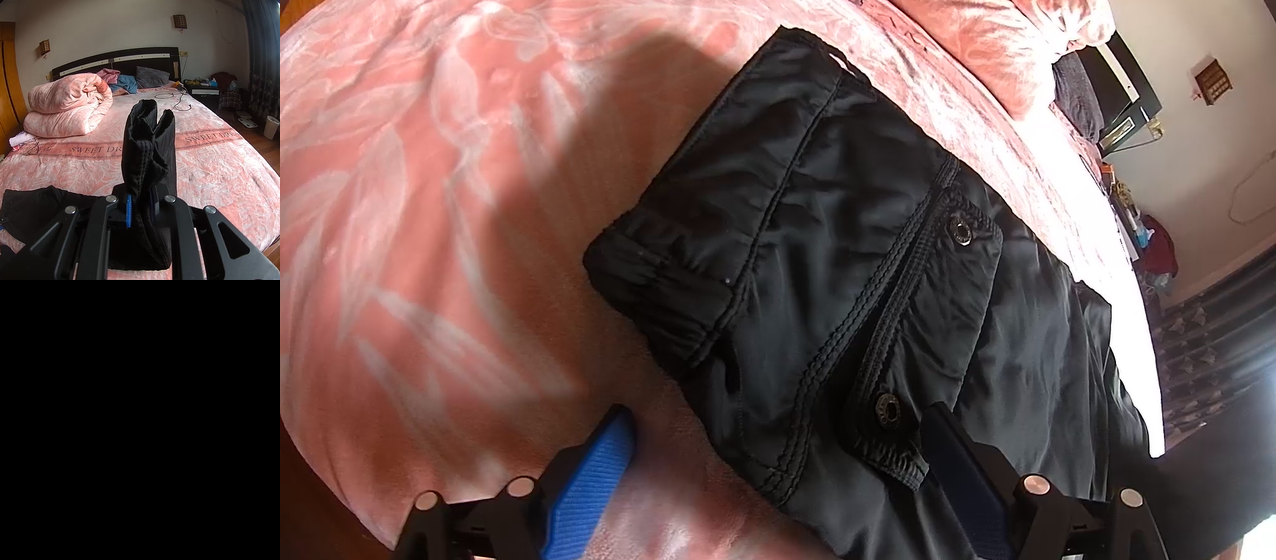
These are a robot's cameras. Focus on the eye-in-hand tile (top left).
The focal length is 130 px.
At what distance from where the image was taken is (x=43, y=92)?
2.319ft

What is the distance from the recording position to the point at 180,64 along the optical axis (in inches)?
67.00

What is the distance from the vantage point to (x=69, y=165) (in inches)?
20.98

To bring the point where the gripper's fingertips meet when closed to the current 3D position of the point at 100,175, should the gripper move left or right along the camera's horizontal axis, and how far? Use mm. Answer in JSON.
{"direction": "left", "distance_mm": 154}

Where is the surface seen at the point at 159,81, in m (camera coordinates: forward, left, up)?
(1.515, -0.247, 0.720)

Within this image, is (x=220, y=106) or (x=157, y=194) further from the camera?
(x=220, y=106)

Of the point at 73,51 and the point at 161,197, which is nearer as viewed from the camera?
the point at 161,197

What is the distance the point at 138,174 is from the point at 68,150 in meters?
0.662

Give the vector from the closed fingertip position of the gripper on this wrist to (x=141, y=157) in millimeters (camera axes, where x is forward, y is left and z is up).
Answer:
(-40, 0, 26)

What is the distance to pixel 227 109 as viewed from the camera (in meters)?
1.818

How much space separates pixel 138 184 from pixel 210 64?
7.716ft

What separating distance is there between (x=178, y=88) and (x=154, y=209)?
161.6cm

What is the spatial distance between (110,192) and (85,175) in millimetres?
143

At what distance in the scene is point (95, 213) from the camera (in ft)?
0.211

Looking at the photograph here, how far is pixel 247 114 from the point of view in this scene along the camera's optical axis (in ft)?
5.772

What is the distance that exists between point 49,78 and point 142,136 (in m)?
2.403

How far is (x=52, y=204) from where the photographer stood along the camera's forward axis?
1.097 ft

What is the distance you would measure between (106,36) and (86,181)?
1945 millimetres

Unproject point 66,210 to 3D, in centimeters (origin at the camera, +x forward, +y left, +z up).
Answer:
(6.4, 4.6, -4.3)

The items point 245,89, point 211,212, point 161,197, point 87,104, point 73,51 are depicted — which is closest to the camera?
point 211,212

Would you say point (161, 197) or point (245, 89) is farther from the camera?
point (245, 89)

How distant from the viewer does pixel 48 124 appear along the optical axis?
2.377 feet

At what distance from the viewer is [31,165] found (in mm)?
550

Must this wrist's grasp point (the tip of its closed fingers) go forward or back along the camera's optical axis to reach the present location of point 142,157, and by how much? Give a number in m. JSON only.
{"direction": "back", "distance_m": 0.040}

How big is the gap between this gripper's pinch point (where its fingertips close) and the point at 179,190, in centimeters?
31.2

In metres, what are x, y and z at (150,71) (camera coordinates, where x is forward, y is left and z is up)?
(1.603, -0.137, 0.923)

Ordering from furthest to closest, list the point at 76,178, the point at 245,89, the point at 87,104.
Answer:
the point at 245,89
the point at 87,104
the point at 76,178
